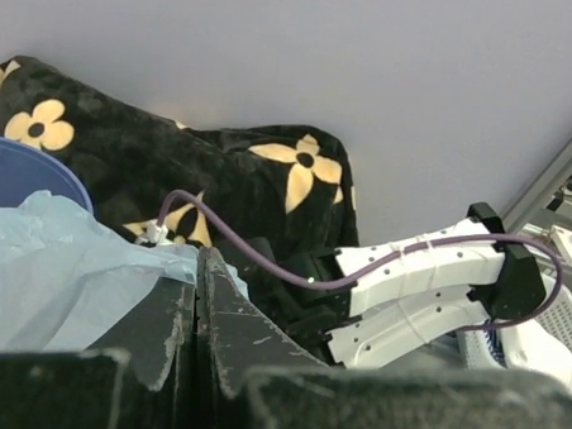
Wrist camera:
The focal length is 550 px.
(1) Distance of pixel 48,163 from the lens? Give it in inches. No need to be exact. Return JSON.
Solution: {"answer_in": 24}
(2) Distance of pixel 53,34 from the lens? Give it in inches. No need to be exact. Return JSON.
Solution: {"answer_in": 33}
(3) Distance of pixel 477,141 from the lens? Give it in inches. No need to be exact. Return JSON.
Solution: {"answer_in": 36}
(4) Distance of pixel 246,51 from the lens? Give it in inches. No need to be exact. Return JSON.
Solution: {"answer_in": 33}
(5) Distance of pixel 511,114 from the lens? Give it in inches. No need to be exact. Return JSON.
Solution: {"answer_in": 35}
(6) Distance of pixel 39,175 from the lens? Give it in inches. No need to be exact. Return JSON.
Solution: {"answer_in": 25}
